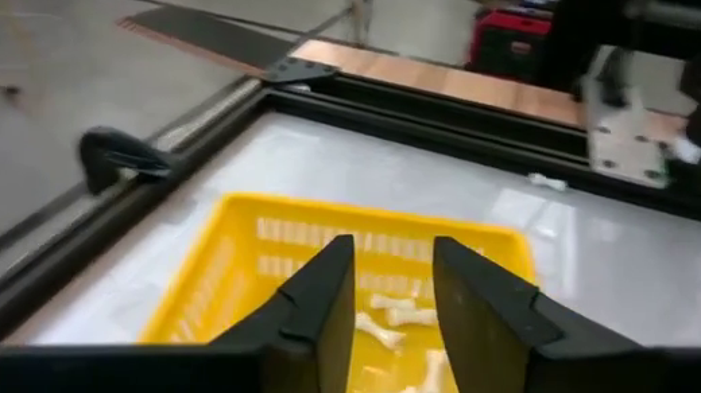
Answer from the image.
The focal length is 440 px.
Operator: Could you estimate how far the yellow basket at column 266, row 233 is from the fingertips of the gripper in cm?
Robot: 13.8 cm
Operator: wrist cam: the white bone at column 388, row 337 above or below the jaws' center line, how far
[cm]
Robot: down 9.6 cm
